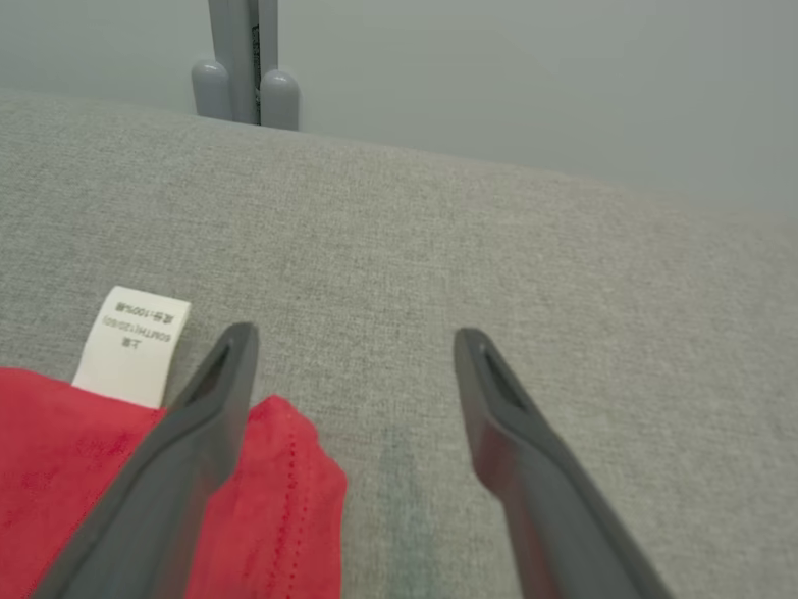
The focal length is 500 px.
Which is nearer to us in this shot, the grey post or the label? Use a full sentence.
=> In the comparison between the grey post and the label, the closer to the camera is the label.
Is the label more than 0.06 meters in width? Yes or no?
=> No
